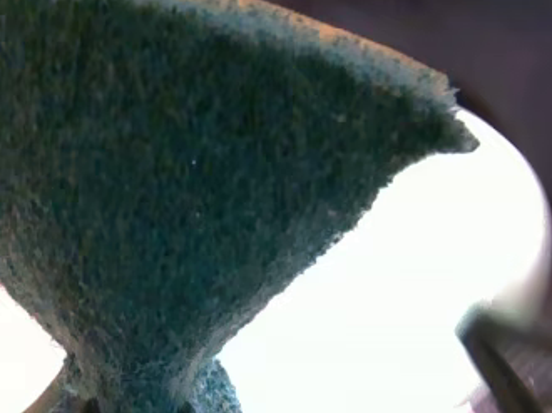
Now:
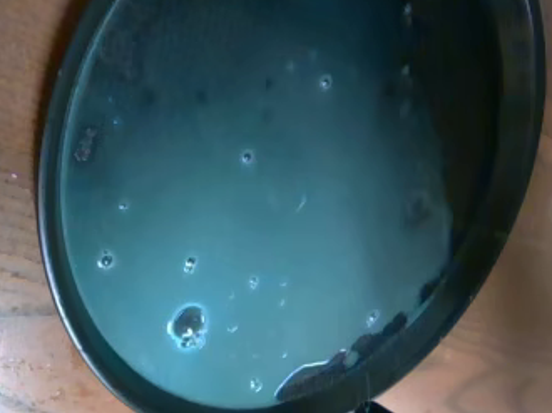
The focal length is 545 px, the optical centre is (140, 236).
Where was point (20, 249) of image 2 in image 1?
hidden
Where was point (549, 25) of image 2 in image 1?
out of view
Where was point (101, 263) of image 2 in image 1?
hidden
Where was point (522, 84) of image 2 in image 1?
out of view
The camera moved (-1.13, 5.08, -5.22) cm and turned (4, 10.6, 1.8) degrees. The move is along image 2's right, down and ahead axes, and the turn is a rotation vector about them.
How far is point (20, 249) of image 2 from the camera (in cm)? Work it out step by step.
Match in image 1: hidden, so can't triangulate
Estimated depth: about 28.0 cm
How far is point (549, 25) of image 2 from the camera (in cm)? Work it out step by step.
Match in image 1: out of view, so can't triangulate
Estimated depth: about 39.1 cm
